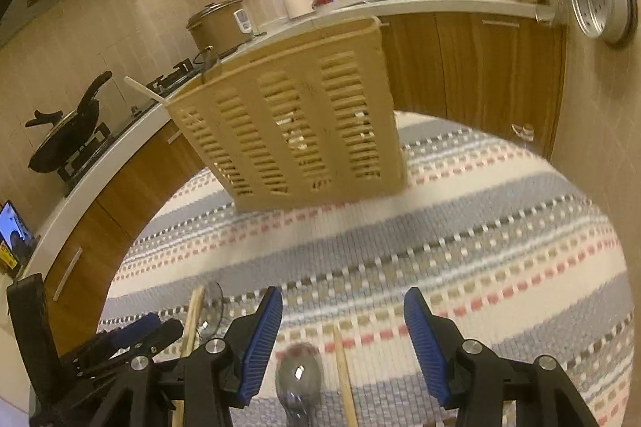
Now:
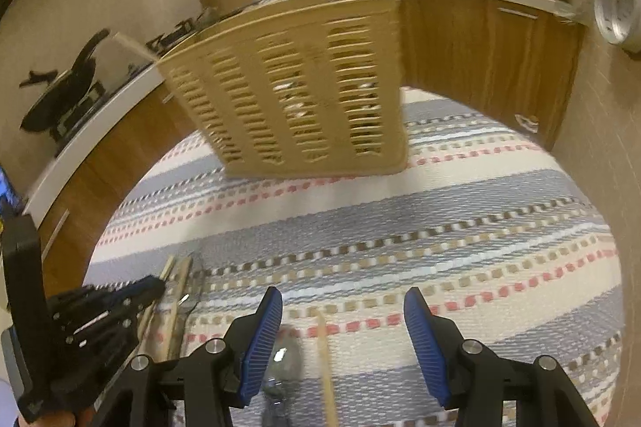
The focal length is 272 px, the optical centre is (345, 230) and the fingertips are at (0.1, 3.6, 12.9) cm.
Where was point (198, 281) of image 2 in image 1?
[217, 309]
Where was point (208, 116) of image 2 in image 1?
[216, 153]
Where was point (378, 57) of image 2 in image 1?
[369, 86]
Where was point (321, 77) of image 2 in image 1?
[319, 110]
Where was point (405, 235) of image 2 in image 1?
[410, 250]
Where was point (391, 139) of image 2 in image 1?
[389, 162]
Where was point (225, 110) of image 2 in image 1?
[232, 148]
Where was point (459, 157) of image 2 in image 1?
[455, 172]
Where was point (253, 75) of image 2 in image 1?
[256, 113]
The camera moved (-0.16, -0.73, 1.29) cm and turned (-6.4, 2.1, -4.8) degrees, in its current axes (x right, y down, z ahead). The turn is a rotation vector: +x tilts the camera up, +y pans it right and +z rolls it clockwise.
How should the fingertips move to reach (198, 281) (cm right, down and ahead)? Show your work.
Same point in image 1: (217, 309)
Lens distortion: too large to triangulate
Depth by eye ~ 20.6 cm
Right of the camera ~ -12.6 cm
Down from the camera ~ 4.3 cm
Offset = (right, down, depth) - fingertips = (-12.6, 4.3, 20.6) - (0.1, 3.6, 12.9) = (-12.7, 0.7, 7.7) cm
Between the fingers? no
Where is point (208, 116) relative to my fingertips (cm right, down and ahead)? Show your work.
Same point in image 1: (216, 153)
Lens distortion: too large to triangulate
Depth by eye ~ 19.4 cm
Right of the camera ~ -11.6 cm
Down from the camera ~ -9.7 cm
Offset = (right, down, depth) - fingertips = (-11.6, -9.7, 19.4) - (0.1, 3.6, 12.9) = (-11.7, -13.3, 6.5) cm
Between the fingers? no
